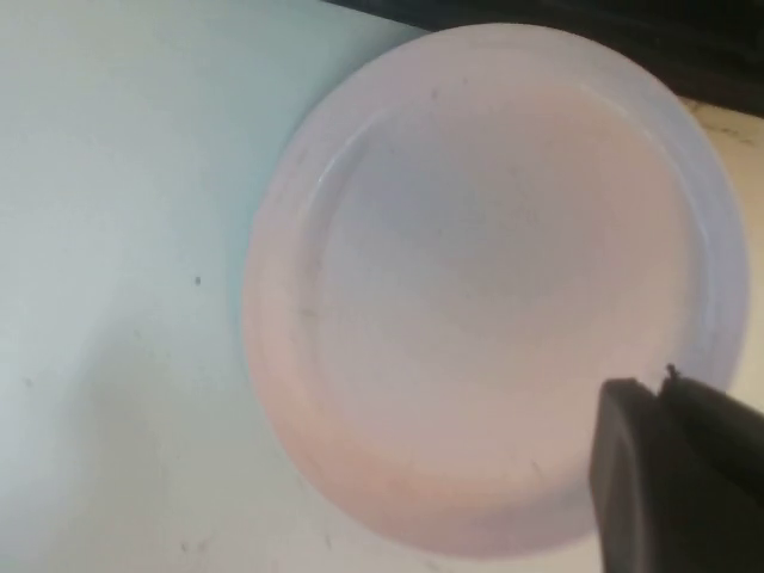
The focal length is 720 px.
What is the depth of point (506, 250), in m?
0.268
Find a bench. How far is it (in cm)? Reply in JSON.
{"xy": [109, 239], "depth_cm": 38.1}
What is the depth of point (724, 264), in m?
0.233
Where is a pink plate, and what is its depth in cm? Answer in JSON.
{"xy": [490, 288], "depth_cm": 27.1}
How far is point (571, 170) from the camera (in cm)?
25.8
